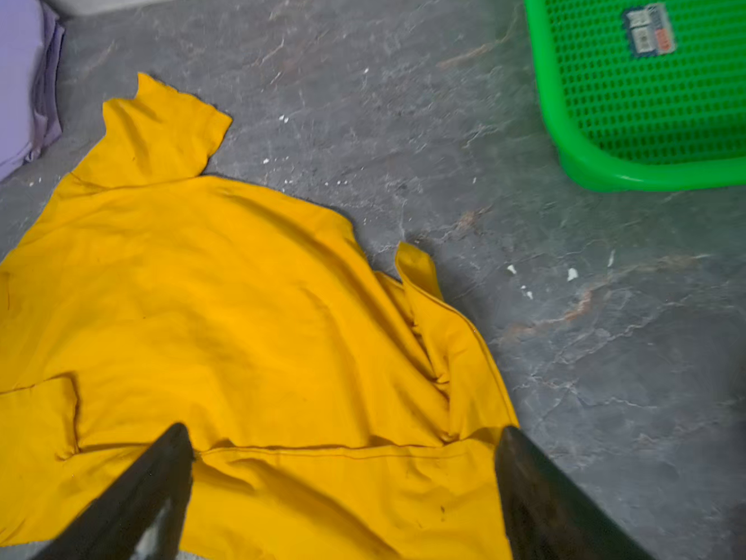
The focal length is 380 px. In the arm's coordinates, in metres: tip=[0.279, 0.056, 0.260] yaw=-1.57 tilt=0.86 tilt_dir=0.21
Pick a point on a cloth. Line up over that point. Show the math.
Cloth: pixel (193, 300)
Where the gripper would land: (420, 400)
Gap right in the image ≈ -0.231 m
Gap up in the image ≈ 0.084 m
Image right, in the arm's axes = (cos(yaw), sin(yaw)) = (cos(-1.57), sin(-1.57)) = (0.001, -1.000)
Image up, in the arm's axes = (-sin(yaw), cos(yaw)) = (1.000, 0.001)
Move = gap right × image right + gap up × image up = -0.231 × (0.001, -1.000) + 0.084 × (1.000, 0.001) = (0.084, 0.231) m
Target = tip + move = (0.279, 0.056) + (0.084, 0.231) = (0.363, 0.287) m
Distance to move = √(0.084² + 0.231²) = 0.246 m
Lined up already (within 0.02 m)? 0.246 ≥ 0.02, so no
